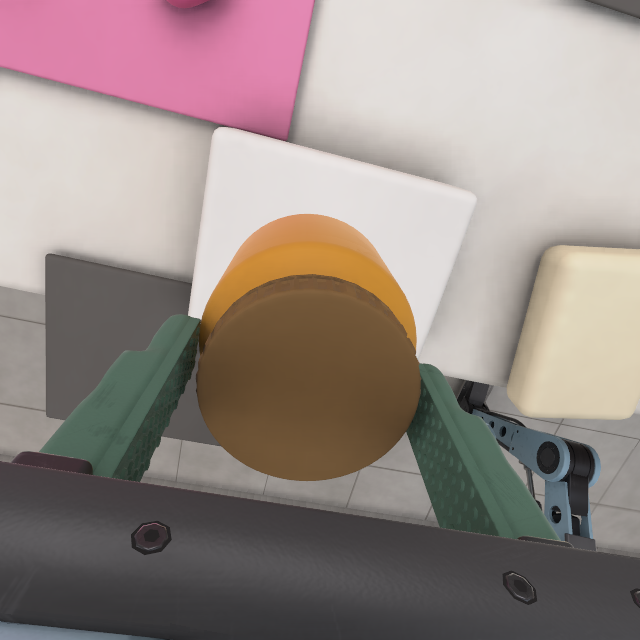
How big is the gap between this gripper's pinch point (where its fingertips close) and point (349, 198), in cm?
19.2

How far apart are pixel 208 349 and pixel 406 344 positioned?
0.05 m

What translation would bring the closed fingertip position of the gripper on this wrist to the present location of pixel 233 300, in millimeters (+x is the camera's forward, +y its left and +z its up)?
(-21, 21, 22)

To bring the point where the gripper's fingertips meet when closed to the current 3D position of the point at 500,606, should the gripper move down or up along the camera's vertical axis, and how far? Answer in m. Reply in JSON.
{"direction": "down", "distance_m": 0.022}

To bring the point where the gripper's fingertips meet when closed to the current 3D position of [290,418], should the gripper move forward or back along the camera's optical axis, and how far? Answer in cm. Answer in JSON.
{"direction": "back", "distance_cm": 2.7}

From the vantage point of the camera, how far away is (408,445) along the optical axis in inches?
55.82

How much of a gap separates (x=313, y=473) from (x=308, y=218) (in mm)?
98

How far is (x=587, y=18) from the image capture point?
13.04 inches

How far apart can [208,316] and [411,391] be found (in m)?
0.07

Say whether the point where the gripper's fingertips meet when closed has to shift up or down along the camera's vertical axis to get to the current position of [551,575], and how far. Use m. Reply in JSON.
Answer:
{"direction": "down", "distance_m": 0.022}

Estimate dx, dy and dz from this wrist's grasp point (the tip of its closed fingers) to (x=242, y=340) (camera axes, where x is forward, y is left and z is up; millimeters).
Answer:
(-38, 15, 10)

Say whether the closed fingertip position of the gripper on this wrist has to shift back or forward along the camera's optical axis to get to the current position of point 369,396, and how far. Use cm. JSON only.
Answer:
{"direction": "back", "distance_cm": 2.9}

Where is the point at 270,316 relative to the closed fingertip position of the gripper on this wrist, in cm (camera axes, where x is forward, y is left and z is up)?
(-4.0, 0.7, 1.7)

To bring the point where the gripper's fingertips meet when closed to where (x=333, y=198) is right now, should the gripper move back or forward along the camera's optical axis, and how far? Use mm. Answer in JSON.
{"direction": "forward", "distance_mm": 158}

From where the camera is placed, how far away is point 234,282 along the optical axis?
0.435ft

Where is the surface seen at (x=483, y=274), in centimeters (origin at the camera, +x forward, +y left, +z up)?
(41.1, -15.8, 4.4)

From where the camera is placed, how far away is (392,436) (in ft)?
0.42

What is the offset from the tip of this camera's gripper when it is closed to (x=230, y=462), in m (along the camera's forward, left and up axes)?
(1.268, 0.293, -0.460)

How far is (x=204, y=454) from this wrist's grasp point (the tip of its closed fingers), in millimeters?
1374

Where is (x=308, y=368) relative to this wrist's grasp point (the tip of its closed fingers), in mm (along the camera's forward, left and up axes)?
(-34, -2, 2)
